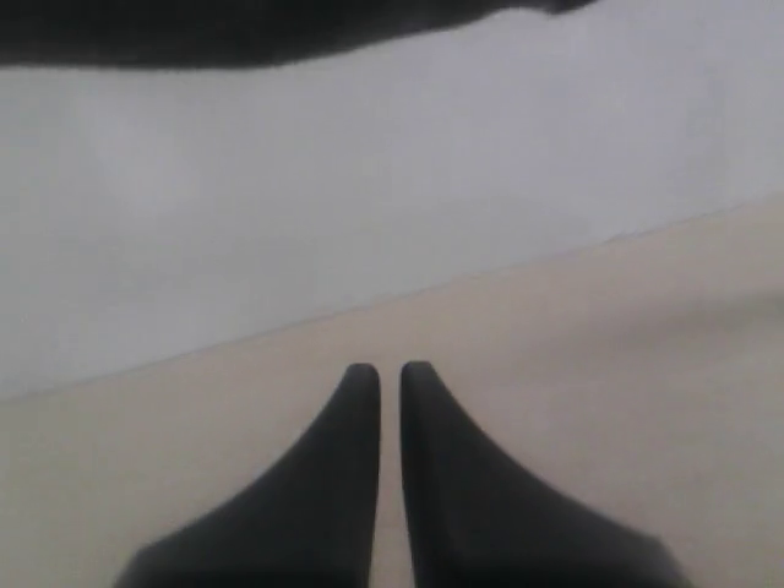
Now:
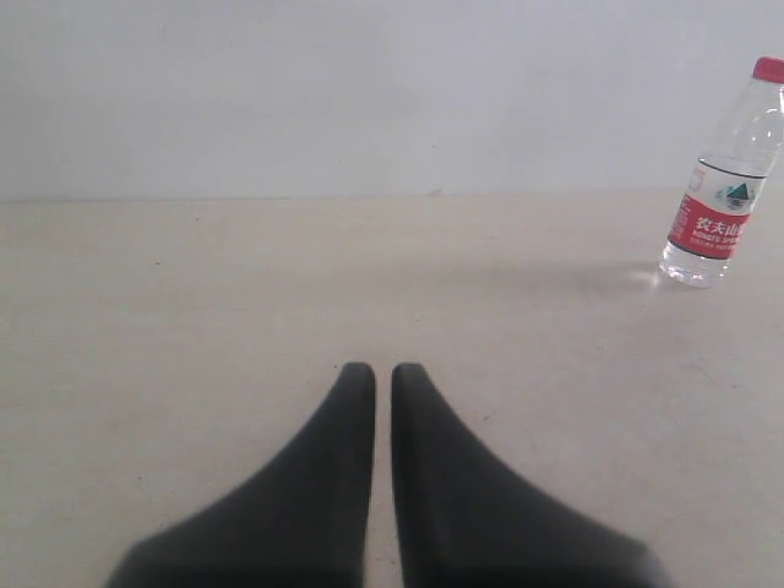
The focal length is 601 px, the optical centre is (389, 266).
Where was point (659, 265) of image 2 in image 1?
out of view
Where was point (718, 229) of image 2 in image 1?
out of view
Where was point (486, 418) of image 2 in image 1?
[747, 479]
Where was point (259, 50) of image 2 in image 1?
[456, 163]
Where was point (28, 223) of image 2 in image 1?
[313, 343]
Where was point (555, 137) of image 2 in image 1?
[765, 152]
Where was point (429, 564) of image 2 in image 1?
on the gripper
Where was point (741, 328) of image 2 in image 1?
out of view
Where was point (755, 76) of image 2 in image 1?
out of view
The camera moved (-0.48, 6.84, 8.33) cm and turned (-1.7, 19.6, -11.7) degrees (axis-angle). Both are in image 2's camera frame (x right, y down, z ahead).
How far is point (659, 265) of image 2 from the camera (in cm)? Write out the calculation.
Same point in image 1: out of view, so can't triangulate
Depth by eye ≈ 67.5 cm
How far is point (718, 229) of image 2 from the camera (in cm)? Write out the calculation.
Same point in image 1: out of view, so can't triangulate
Depth by eye ≈ 60.1 cm
